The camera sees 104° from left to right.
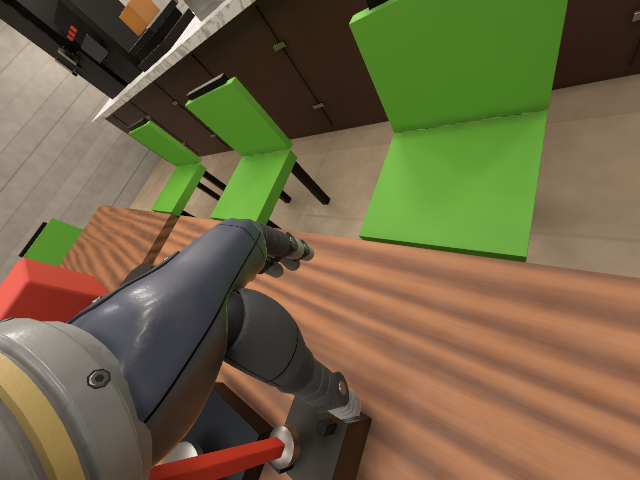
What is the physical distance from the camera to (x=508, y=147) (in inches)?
29.82

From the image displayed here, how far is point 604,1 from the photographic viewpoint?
3.102 ft

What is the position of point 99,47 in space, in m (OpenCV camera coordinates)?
(-2.021, -1.764, 2.280)

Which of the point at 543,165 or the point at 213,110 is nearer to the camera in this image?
the point at 543,165

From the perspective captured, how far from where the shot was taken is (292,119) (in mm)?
2187

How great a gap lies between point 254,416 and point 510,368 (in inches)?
18.28

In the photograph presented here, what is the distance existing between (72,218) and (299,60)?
450.7 cm

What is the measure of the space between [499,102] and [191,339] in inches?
40.44

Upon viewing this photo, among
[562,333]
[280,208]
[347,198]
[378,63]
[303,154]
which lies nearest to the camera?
[562,333]

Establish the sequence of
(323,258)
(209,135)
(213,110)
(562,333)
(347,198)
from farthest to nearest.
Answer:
(209,135) → (347,198) → (213,110) → (323,258) → (562,333)

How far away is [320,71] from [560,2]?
1373 millimetres

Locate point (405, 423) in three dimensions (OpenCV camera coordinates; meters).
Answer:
(0.132, 0.282, 0.383)

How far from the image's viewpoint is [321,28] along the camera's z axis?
1403 mm

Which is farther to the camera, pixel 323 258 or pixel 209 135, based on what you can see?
pixel 209 135

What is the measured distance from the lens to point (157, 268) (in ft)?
0.297

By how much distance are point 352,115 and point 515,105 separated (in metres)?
1.306

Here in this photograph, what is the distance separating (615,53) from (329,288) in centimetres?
162.1

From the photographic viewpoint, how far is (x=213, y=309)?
0.081 m

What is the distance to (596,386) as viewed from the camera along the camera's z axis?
299mm

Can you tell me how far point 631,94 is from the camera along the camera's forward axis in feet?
3.545

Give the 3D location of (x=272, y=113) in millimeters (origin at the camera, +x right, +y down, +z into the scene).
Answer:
(-422, -1124, 2210)

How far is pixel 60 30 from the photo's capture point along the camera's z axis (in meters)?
2.400

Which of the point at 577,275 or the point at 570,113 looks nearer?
the point at 577,275
